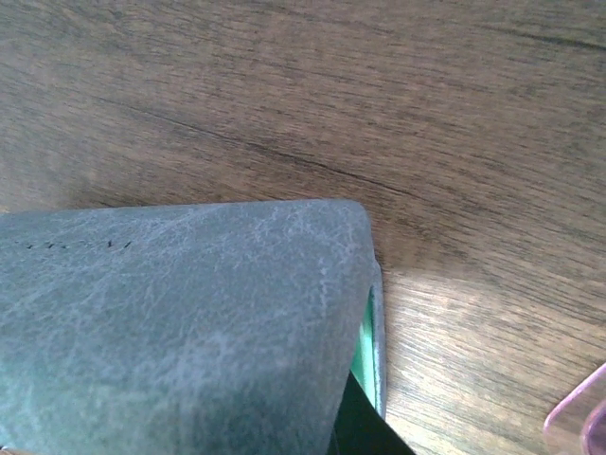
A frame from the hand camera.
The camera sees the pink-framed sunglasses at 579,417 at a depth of 10.5 cm.
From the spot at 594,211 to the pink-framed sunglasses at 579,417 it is 6.1 cm.
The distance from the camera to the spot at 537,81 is 8.8 cm.
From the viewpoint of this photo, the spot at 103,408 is 4.5 cm away.
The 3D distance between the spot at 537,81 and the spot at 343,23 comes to 5.1 cm.
